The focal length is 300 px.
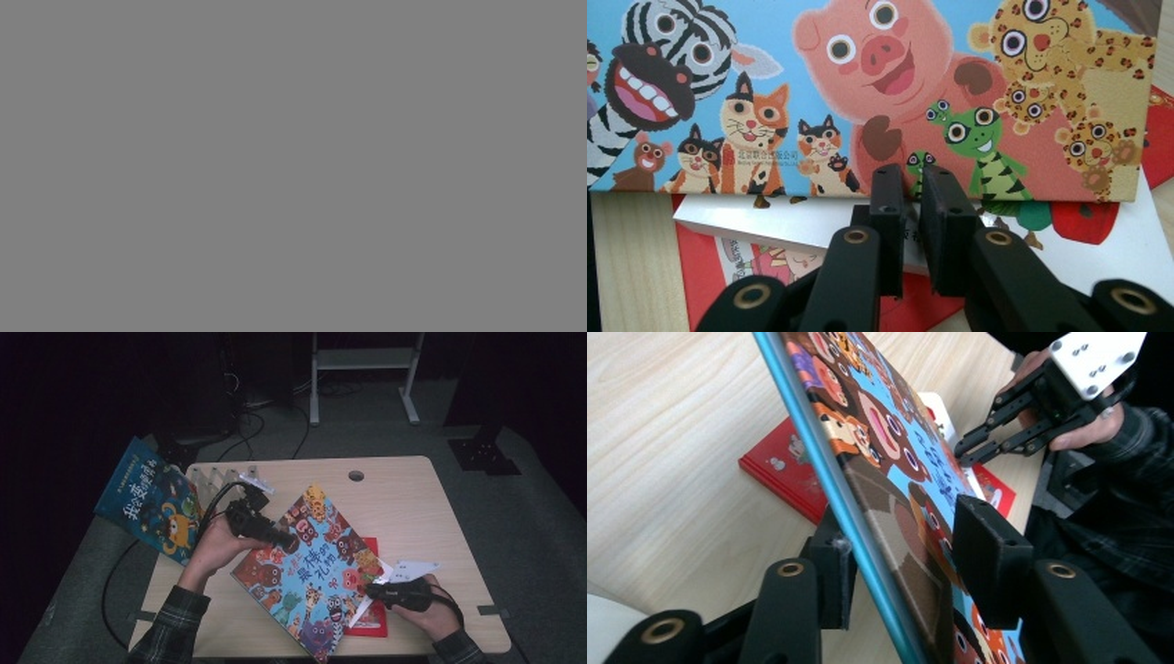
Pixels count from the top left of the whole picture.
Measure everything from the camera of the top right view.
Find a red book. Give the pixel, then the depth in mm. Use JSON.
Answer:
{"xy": [705, 270], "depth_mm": 114}

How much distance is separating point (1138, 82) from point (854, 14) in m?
0.089

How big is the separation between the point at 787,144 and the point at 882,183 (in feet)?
0.118

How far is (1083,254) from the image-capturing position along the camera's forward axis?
9.1 cm

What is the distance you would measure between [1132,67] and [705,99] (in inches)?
5.29

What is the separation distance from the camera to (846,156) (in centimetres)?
9.7

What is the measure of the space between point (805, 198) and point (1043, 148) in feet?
0.260

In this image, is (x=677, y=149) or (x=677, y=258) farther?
(x=677, y=258)

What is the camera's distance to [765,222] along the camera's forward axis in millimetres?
105

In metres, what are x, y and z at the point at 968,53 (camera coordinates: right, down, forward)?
(0.027, -0.035, 0.091)

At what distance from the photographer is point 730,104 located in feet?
0.319

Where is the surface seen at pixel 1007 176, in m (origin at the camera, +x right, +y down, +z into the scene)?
(0.041, 0.003, 0.095)

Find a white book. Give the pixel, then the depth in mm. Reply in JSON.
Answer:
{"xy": [797, 223], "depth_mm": 98}

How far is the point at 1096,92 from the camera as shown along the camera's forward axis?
0.092 m

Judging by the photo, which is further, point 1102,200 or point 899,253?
point 1102,200

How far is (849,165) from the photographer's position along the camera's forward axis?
9.7cm

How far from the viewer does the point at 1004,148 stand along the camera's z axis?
95 millimetres

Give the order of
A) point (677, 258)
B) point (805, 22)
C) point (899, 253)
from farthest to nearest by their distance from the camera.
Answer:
point (677, 258)
point (805, 22)
point (899, 253)

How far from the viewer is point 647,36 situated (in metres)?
0.094
